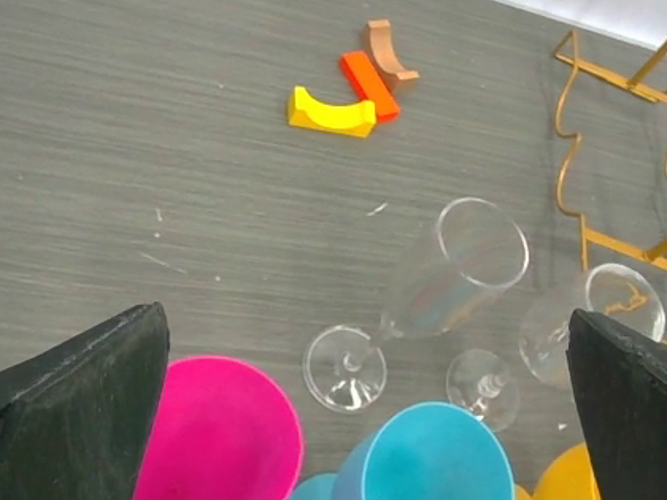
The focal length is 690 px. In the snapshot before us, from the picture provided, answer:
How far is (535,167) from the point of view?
70.0cm

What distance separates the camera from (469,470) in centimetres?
36.9

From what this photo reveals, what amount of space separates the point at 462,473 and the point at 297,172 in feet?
1.02

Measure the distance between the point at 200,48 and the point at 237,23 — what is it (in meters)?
0.05

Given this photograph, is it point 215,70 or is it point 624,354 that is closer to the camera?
point 624,354

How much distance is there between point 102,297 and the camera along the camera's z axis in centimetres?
49.1

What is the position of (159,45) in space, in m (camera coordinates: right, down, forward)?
(-0.152, -0.180, 0.608)

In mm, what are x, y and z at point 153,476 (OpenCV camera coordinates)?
(-82, 104, 323)

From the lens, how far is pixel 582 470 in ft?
1.23

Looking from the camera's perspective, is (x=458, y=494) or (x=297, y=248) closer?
(x=458, y=494)

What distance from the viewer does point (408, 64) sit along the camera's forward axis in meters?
0.70

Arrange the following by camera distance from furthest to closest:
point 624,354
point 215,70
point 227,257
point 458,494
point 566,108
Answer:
point 566,108
point 215,70
point 227,257
point 458,494
point 624,354

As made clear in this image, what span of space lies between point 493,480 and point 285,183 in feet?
1.04

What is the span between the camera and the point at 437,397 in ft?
1.77

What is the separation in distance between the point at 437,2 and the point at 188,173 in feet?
1.27

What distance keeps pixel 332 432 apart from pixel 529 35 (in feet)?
1.78

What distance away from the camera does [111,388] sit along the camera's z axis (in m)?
0.12

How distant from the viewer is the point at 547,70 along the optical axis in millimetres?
781

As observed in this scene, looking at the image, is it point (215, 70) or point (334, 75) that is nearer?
point (215, 70)

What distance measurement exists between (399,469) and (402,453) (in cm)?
1.8

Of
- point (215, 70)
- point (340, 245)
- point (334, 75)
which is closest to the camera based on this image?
point (340, 245)

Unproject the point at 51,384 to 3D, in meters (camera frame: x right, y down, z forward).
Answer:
(-0.040, 0.019, 0.100)

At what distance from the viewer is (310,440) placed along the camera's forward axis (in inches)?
19.39
